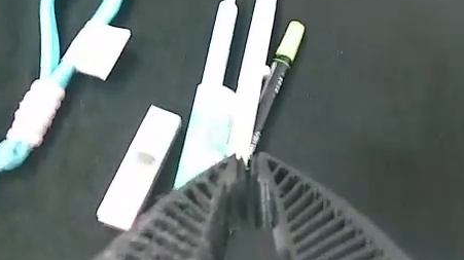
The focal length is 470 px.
[request] If this photo were turned upside down, which would then appear higher in it: the white tag at <94, 52> or the eraser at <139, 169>?
(A) the eraser
(B) the white tag
[reply] A
[request] Sweeping your gaze down the frame from its upper edge, which would you notice first, the white tag at <94, 52> or the eraser?
(A) the eraser
(B) the white tag
[reply] B
[request] Imagine arms parked at each side of the frame. Which arm, right or left, would need to stretch less to reach the eraser?
(A) left
(B) right
[reply] A
